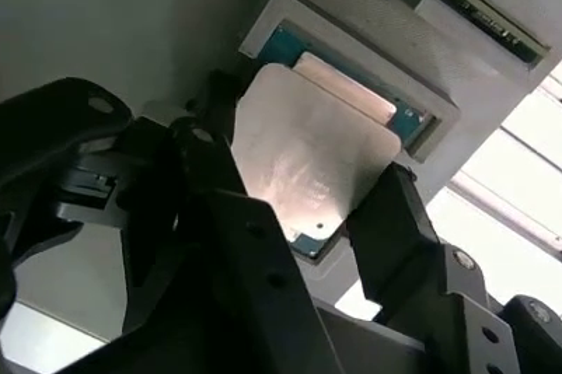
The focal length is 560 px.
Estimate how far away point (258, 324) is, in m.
0.070
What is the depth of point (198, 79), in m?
0.151
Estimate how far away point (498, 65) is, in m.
0.126
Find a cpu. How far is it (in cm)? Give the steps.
Position in the image: (309, 167)
Opposite edges: (237, 104), (358, 202)
Size in the image = √((358 - 237)² + (202 - 104)²) = 156 px
Actual size ≈ 4.2 cm
Depth = focal length × actual size / size in the image = 560 × 4.2 / 156 = 15.1 cm
